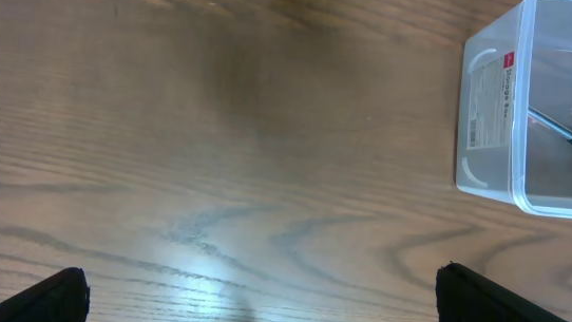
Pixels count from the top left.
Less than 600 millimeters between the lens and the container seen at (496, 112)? yes
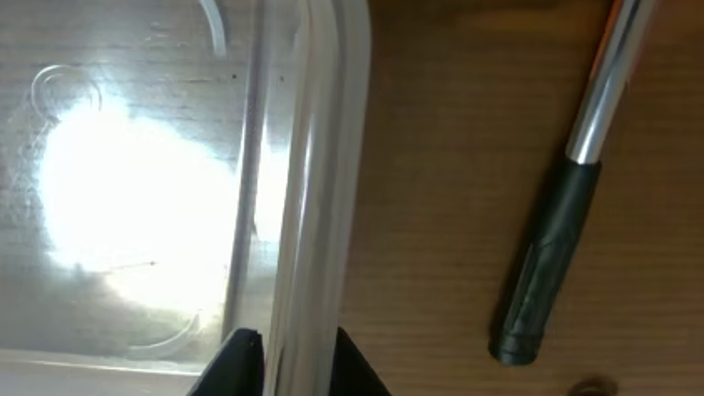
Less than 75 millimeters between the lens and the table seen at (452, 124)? no
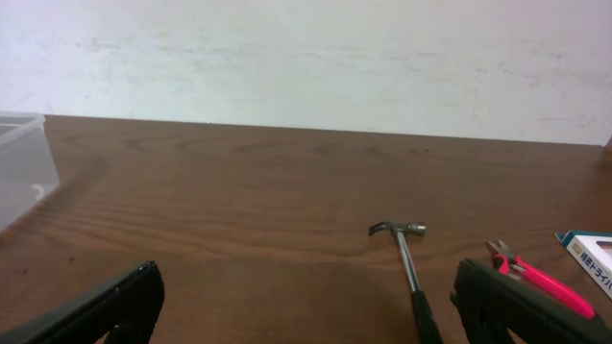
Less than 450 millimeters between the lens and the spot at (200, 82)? no
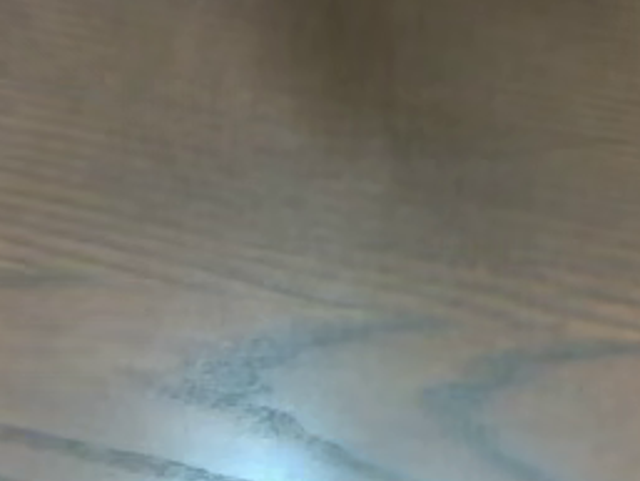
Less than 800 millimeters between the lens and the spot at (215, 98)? yes
